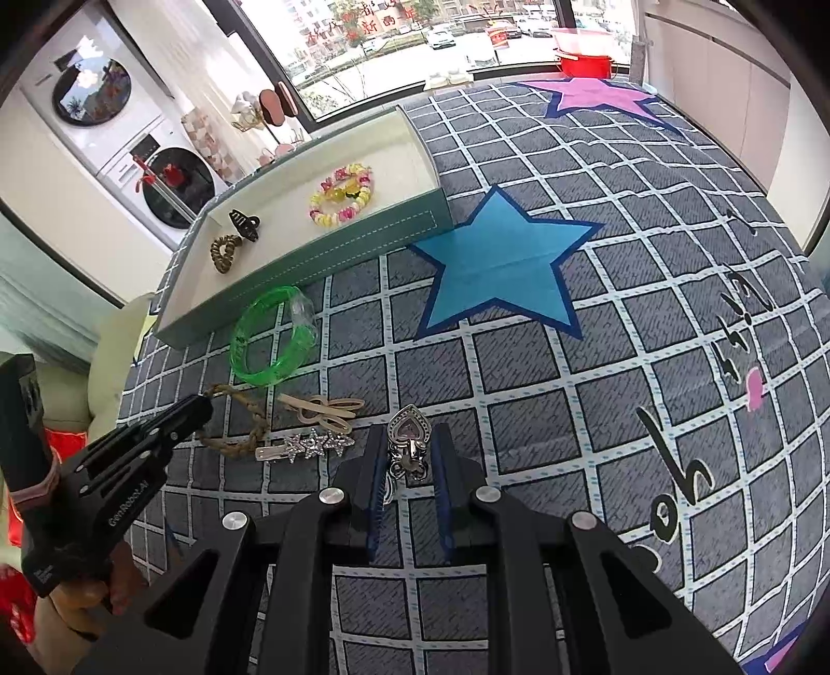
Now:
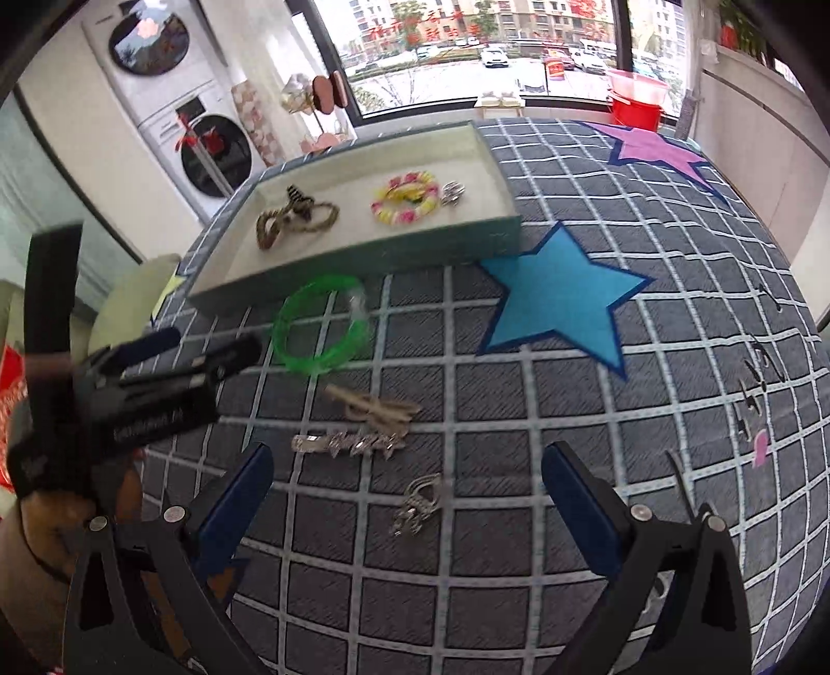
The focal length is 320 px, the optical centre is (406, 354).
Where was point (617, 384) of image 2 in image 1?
[569, 344]
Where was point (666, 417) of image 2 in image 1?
[633, 371]
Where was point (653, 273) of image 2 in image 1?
[602, 219]
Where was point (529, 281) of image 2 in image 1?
[465, 253]
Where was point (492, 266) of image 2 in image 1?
[426, 246]
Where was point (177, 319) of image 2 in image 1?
[155, 356]
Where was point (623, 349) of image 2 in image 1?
[573, 305]
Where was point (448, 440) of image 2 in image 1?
[395, 430]
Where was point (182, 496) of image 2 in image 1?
[179, 521]
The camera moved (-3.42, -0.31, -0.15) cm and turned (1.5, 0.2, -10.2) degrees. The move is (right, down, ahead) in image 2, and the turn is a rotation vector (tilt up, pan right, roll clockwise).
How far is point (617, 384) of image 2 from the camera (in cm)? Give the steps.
Match in image 1: (569, 344)
Lens distortion: too large to triangulate
Depth ≈ 14.5 cm
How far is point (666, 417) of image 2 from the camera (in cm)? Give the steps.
Match in image 1: (633, 371)
Lens distortion: too large to triangulate
Depth ≈ 12.6 cm
